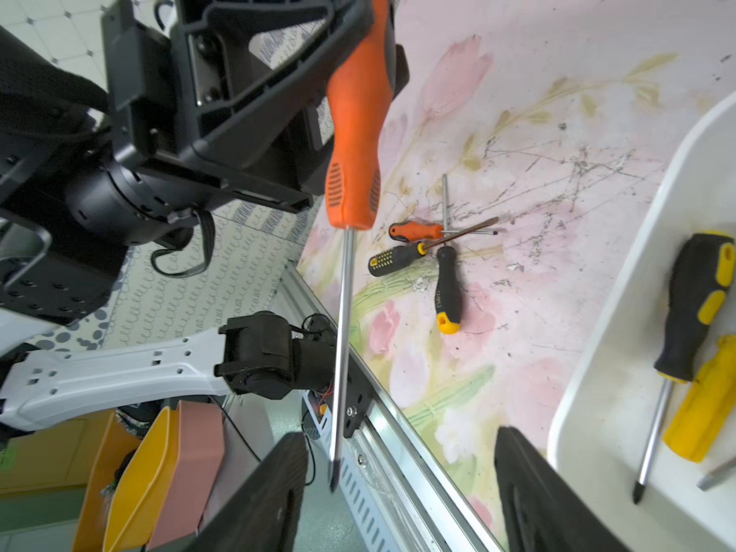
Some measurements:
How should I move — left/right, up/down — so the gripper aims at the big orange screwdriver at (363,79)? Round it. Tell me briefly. Go 1 in to the left and 4 in up.
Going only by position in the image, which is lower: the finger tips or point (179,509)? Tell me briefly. In the image, point (179,509) appears lower than the finger tips.
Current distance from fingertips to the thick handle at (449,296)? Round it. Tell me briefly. Close to 9 in.
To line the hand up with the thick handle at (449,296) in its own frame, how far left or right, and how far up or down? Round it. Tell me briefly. Shift 2 in to the right and 3 in down.
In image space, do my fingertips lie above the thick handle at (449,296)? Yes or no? No.
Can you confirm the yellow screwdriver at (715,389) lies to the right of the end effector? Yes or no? Yes.
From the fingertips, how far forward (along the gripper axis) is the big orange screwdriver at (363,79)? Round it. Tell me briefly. Approx. 3 in.
